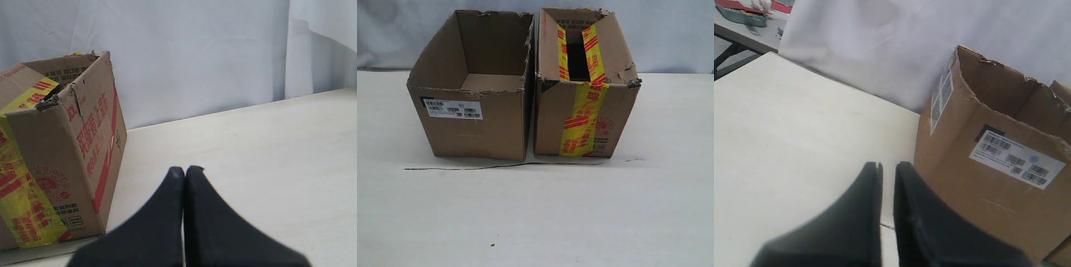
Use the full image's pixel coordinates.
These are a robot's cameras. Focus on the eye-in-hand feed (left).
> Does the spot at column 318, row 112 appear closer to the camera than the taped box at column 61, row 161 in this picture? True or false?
false
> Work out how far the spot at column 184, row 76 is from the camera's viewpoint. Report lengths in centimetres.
65.4 centimetres.
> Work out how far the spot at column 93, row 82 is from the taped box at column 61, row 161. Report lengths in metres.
I get 0.135 metres.
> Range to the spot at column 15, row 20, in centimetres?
Around 58.6 centimetres.
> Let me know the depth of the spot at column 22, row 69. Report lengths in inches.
The spot at column 22, row 69 sits about 18.6 inches away.
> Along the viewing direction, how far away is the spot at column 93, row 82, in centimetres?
I'd say 39.9 centimetres.
